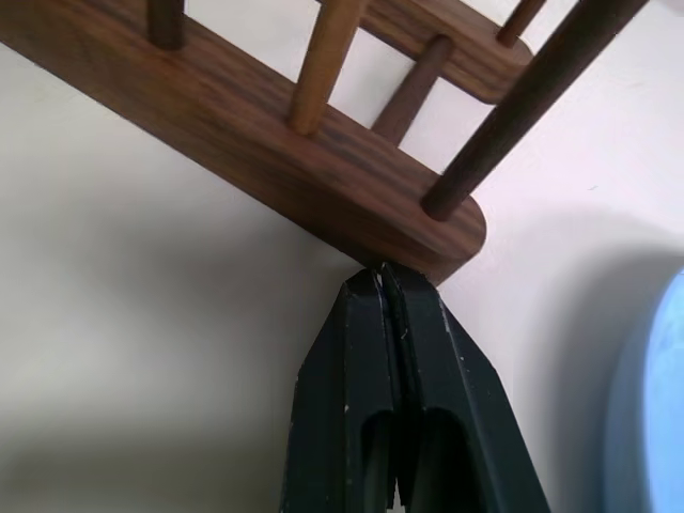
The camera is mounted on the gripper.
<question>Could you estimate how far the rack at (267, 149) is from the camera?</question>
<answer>around 93 mm</answer>
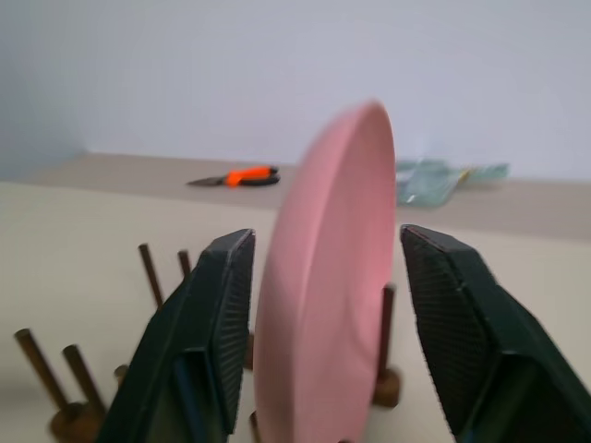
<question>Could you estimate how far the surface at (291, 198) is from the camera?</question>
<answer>around 98 mm</answer>
